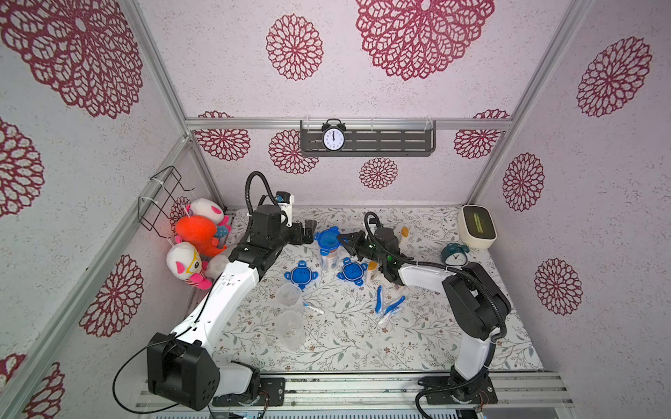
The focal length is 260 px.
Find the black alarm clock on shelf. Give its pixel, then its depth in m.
(333, 137), 0.915 m
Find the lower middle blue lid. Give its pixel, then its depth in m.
(353, 271), 1.020 m
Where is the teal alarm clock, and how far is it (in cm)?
(455, 254), 99.4 cm
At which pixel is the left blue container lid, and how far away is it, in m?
(302, 275), 1.012 m
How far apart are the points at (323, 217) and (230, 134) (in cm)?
50.9
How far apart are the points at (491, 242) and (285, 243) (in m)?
0.850
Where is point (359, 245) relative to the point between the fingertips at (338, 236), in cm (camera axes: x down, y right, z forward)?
2.6, 6.6, -7.9
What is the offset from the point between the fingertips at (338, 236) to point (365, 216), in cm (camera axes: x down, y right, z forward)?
-6.4, 8.1, -11.3
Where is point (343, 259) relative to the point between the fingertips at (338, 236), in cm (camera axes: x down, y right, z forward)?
9.3, 2.4, 14.6
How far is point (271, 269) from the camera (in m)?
1.030
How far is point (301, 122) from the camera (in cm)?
92.3
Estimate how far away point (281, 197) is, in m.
0.685
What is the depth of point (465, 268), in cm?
55.6
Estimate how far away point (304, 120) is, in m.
0.926
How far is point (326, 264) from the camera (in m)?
0.972
